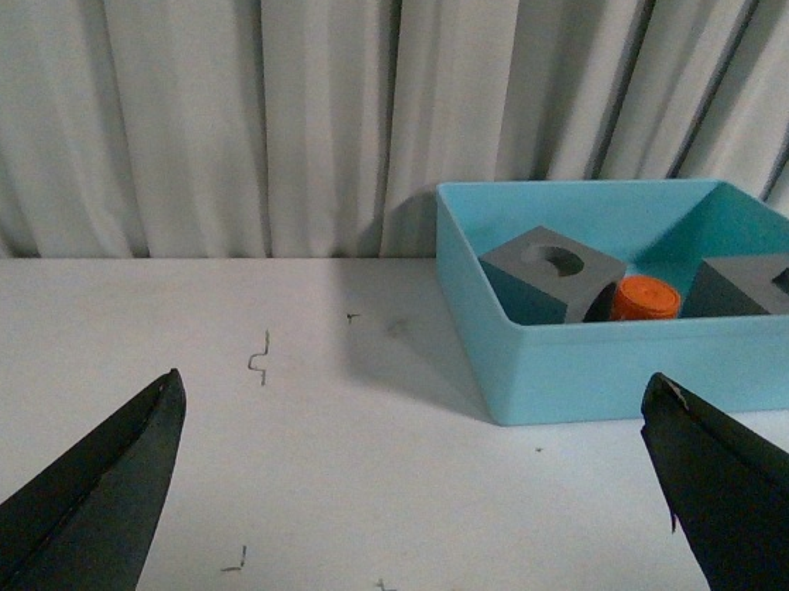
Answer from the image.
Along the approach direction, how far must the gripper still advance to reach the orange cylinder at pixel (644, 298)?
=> 29.0 centimeters more.
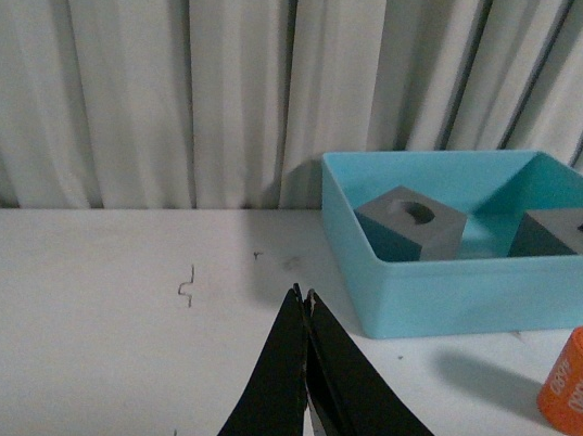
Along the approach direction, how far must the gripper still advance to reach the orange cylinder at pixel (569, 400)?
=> 13.6 centimeters more.
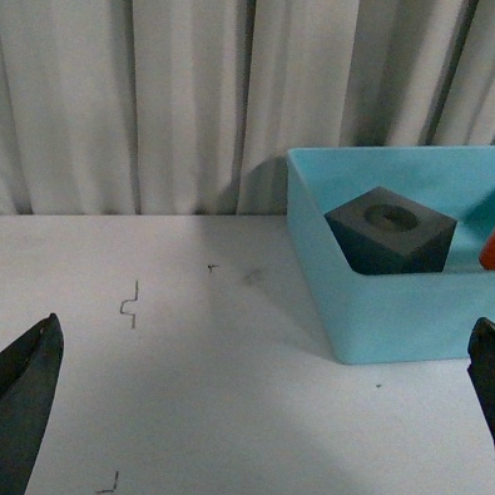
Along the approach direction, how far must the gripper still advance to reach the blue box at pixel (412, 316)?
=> 22.5 centimeters more.
